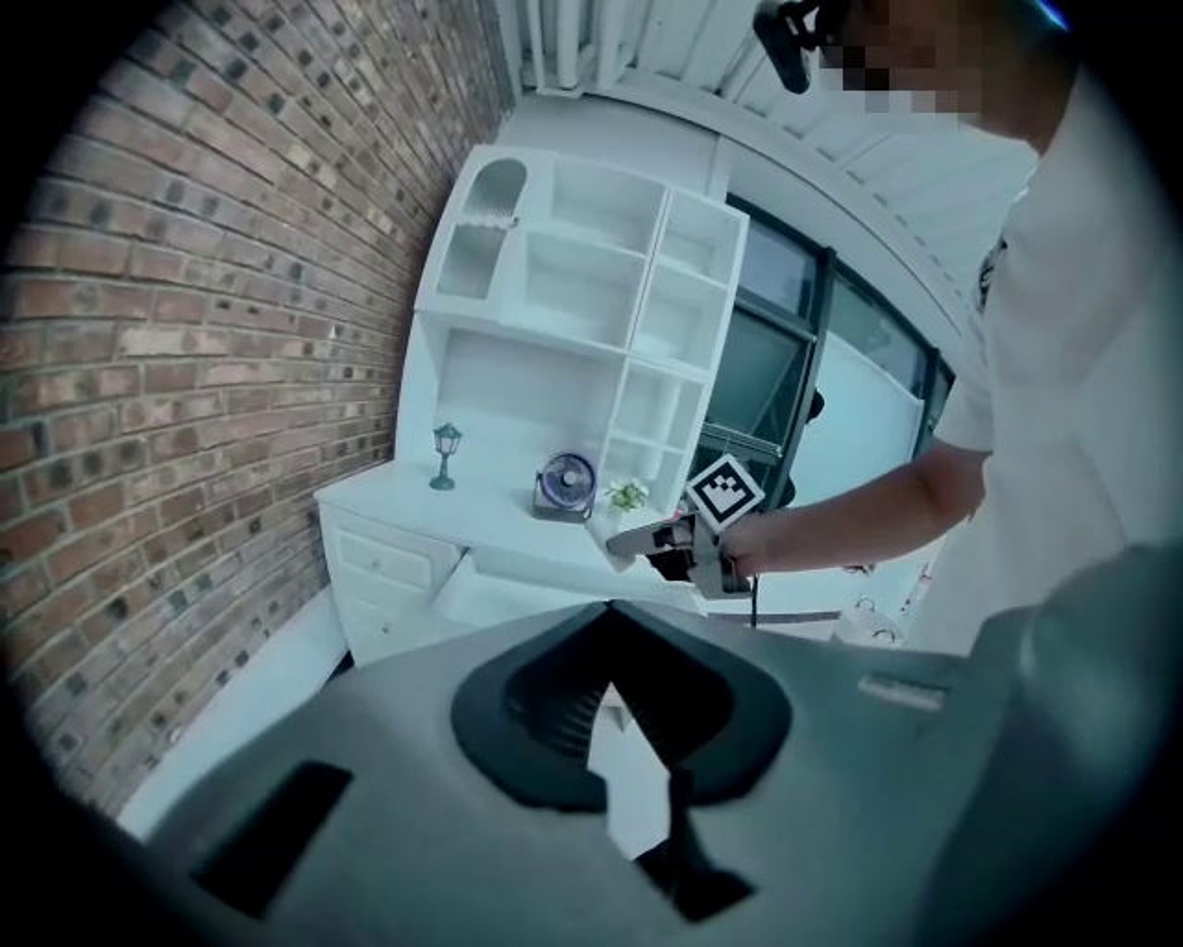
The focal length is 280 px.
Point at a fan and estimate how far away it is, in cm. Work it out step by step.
Position in the image: (564, 485)
Edges: (537, 482), (594, 490)
Apparent size = √((594 - 537)² + (490 - 482)²) = 58 px
Actual size ≈ 15.7 cm
Distance = focal length · actual size / apparent size = 280 · 15.7 / 58 = 75.8 cm
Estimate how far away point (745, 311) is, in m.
1.411
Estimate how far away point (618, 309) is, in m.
0.990
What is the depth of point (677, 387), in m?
1.100
